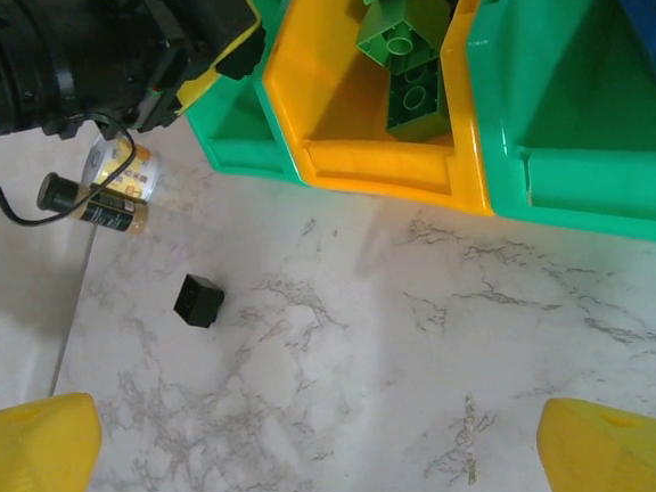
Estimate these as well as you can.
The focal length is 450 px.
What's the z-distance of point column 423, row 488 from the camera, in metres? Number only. 0.197
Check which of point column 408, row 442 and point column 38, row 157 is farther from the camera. point column 38, row 157
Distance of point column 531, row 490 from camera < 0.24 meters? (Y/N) Y
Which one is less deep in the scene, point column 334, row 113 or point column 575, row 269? point column 575, row 269
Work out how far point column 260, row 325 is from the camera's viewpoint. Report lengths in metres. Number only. 0.309
